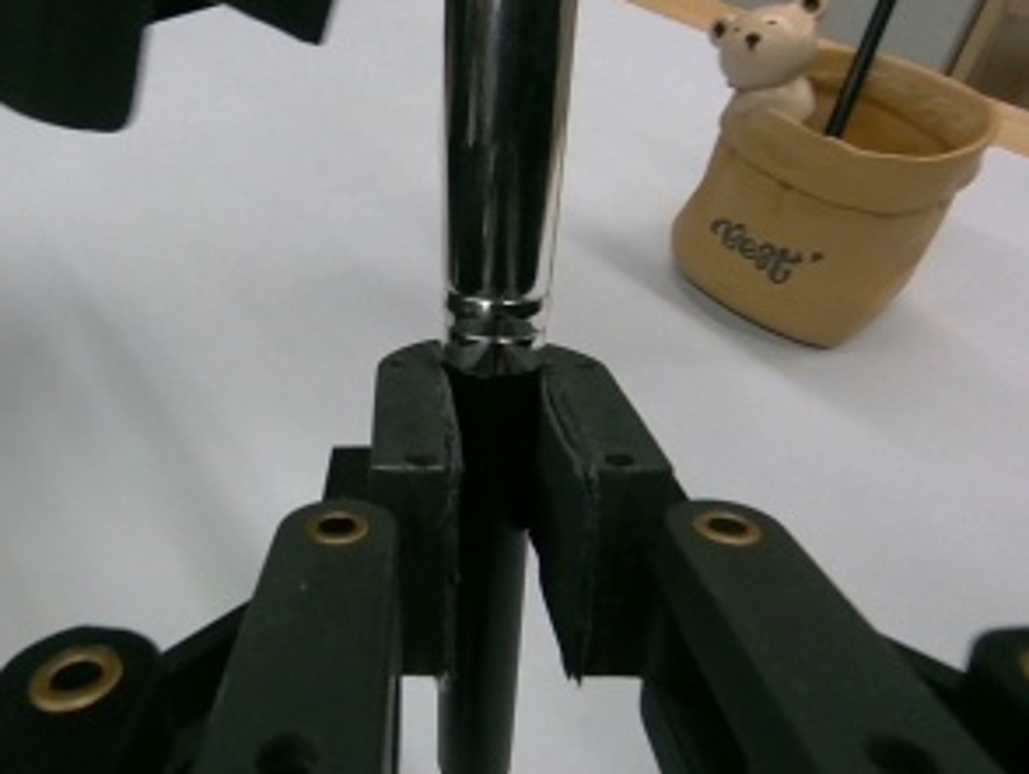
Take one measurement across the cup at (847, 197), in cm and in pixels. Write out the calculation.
True size ≈ 7.8 cm
Edge pixels: (722, 115), (927, 249)
Size in pixels = √((927 − 722)² + (249 − 115)²) = 245 px
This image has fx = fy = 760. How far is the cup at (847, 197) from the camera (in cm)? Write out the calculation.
Depth = focal length × true size / size in pixels = 760 × 7.8 / 245 = 24.2 cm
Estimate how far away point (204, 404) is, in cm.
25.8
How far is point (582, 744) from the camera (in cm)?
18.0
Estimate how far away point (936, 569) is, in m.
0.21
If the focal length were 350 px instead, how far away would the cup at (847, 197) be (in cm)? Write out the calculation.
Depth = focal length × true size / size in pixels = 350 × 7.8 / 245 = 11.1 cm
